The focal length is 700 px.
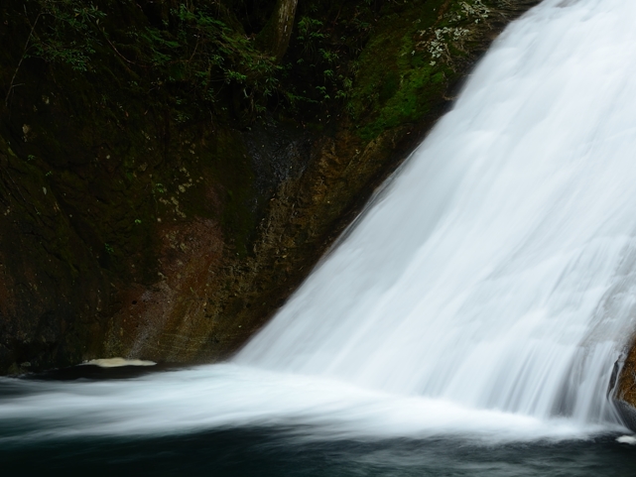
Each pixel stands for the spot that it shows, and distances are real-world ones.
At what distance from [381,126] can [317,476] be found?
5.93 meters

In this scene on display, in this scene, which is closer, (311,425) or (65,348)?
(311,425)

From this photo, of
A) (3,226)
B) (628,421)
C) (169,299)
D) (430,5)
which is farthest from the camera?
(430,5)

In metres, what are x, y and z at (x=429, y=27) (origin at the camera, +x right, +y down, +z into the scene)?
(1.66, -3.15, 10.37)

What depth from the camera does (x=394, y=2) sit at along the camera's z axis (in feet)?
35.7

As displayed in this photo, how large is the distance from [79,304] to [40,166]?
1.50 metres

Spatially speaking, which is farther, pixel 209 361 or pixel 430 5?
pixel 430 5

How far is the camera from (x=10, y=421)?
5720 millimetres

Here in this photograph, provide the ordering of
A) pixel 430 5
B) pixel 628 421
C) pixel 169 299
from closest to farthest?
pixel 628 421 < pixel 169 299 < pixel 430 5

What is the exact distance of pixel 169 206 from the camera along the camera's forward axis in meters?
8.52

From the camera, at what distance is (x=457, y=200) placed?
8111 millimetres

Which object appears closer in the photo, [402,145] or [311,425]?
[311,425]

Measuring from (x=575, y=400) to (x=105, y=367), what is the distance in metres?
4.81

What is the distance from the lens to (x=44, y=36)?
763cm

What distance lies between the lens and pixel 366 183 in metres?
9.21

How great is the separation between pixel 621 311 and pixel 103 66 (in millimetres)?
6244

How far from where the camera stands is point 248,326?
8284 millimetres

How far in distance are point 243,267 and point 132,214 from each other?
1.45m

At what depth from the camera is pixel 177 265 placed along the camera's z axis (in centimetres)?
838

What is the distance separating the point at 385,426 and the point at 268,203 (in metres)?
4.40

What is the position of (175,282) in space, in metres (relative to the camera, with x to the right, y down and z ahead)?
(-1.66, 0.51, 8.31)

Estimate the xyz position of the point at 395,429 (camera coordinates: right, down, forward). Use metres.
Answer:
(0.58, 1.43, 5.25)

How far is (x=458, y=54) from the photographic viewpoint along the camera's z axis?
10.0 meters
